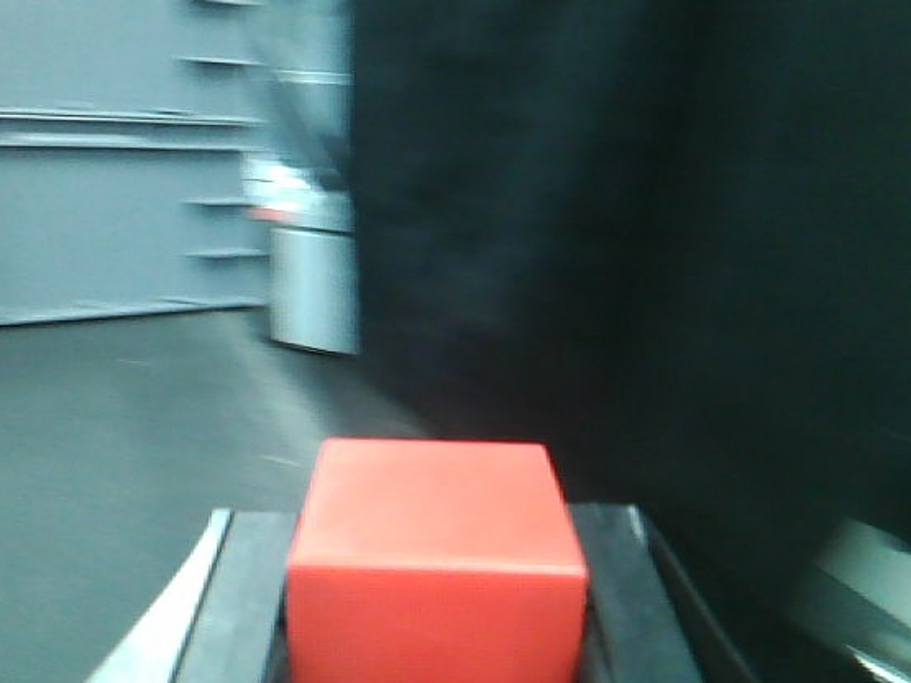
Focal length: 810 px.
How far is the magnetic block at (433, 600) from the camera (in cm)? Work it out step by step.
Physical span ≈ 3.1 cm
Opposite edges: (288, 600), (583, 600)
Span in the image = 583 − 288 = 295 px
Distance from the camera = focal length × physical span / span in the image = 810 × 3.1 / 295 = 8.5 cm
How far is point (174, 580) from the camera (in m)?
0.092
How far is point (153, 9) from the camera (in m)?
1.205
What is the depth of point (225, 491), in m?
0.641
